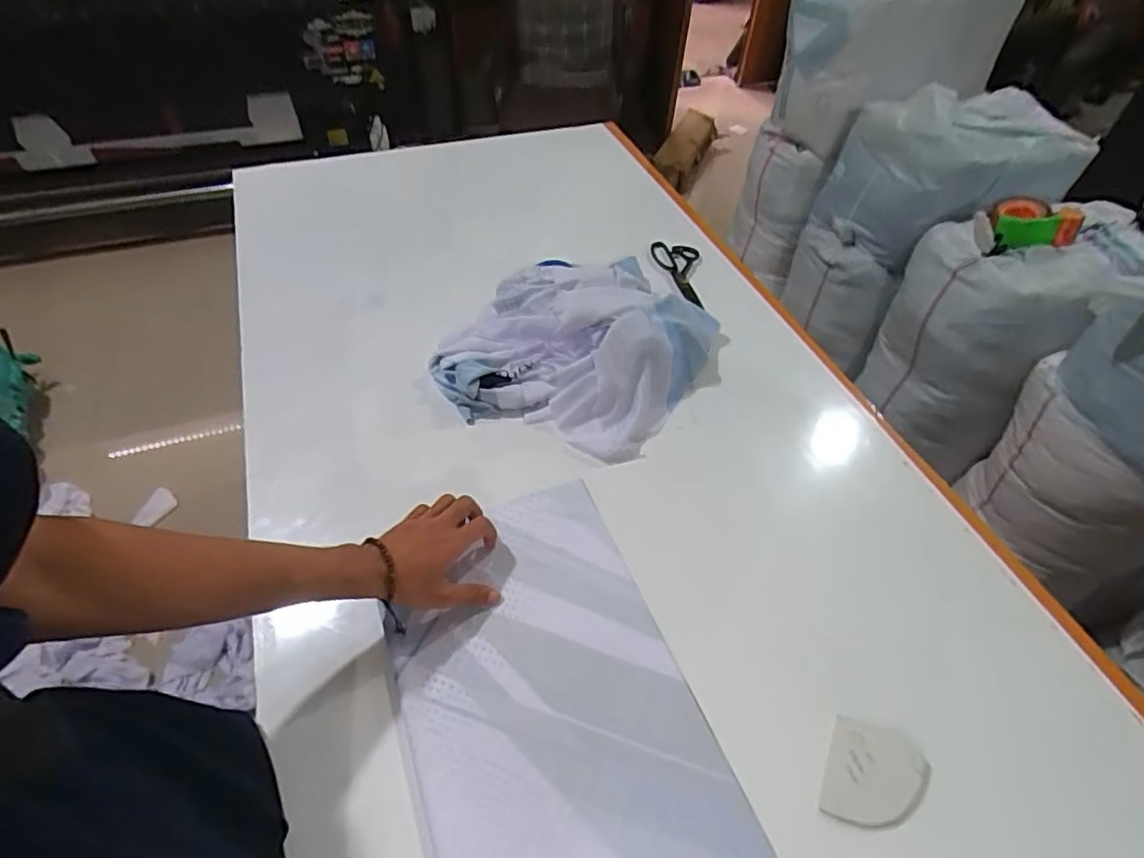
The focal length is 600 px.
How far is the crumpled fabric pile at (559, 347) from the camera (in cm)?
82.2
